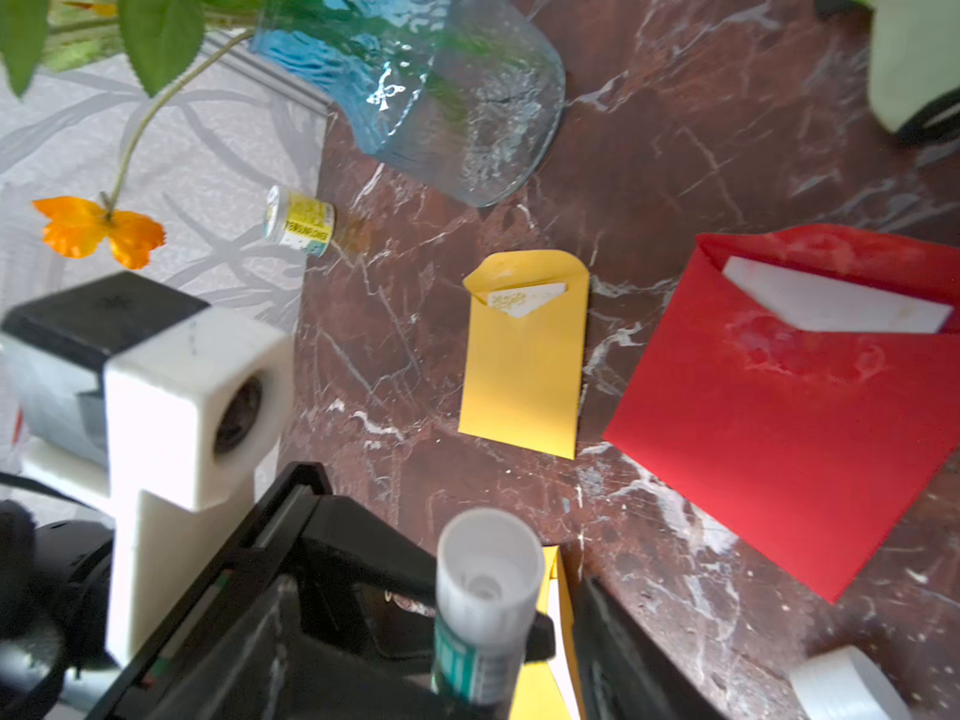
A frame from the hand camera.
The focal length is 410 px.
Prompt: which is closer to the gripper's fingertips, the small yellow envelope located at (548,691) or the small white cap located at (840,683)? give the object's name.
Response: small white cap

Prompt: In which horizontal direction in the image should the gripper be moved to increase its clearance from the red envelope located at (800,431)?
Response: left

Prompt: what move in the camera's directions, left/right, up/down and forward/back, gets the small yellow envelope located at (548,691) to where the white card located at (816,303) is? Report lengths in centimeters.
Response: right: 9.0 / up: 20.8 / back: 7.5

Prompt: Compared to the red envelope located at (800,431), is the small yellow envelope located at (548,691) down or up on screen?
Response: down

